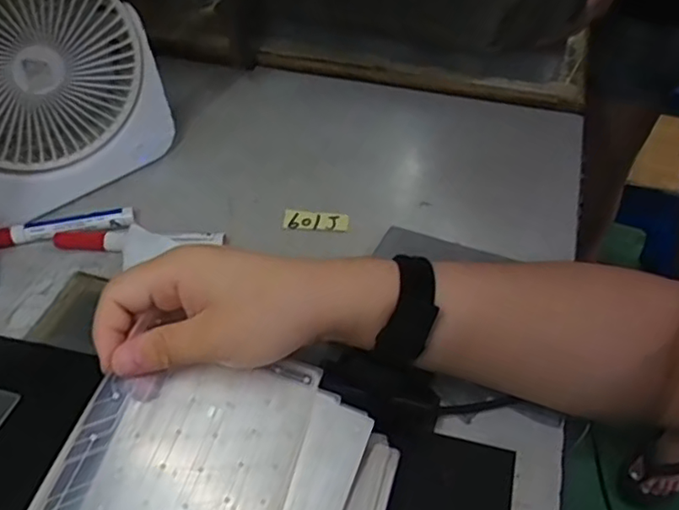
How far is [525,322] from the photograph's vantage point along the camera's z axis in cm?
34.8

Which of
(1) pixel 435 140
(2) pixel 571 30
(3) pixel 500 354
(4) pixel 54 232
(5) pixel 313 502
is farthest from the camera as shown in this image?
(2) pixel 571 30

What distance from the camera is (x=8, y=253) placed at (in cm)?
51.1

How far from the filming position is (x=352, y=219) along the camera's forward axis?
1.744 ft

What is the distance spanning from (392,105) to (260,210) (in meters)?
0.20

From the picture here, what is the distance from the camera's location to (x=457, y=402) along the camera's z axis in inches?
15.80

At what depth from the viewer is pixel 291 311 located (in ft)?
1.08

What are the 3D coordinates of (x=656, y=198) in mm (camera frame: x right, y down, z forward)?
(638, -115, 1198)

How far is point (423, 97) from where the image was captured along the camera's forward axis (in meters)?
0.66

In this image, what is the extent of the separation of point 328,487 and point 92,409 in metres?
0.13

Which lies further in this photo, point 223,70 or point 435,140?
point 223,70

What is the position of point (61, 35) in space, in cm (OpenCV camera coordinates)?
(-21.5, -16.9, 47.1)

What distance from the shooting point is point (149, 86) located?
55.1cm

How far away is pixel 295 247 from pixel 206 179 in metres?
0.12

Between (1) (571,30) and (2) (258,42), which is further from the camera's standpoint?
(2) (258,42)

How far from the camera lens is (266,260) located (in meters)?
0.34

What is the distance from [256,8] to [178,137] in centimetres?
22.1

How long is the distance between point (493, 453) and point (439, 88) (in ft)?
1.48

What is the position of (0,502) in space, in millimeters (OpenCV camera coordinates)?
(-222, 162, 403)

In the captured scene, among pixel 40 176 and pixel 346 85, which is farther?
pixel 346 85

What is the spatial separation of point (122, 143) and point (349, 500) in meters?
0.39

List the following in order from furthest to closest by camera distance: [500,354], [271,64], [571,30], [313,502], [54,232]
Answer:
1. [271,64]
2. [571,30]
3. [54,232]
4. [500,354]
5. [313,502]

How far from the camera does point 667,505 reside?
1.18 m
